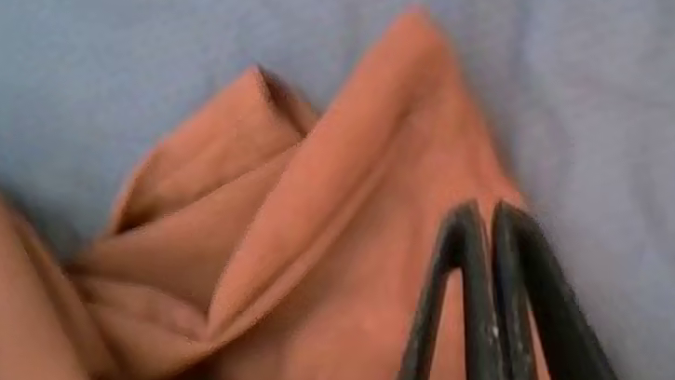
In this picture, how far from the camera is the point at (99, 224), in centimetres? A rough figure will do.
Approximately 29 centimetres.

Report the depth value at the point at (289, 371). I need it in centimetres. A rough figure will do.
Approximately 21 centimetres.

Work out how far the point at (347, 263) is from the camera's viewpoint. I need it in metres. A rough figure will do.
Approximately 0.22 metres.

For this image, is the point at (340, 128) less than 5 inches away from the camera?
No.

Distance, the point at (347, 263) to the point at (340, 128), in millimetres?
Approximately 48 millimetres.

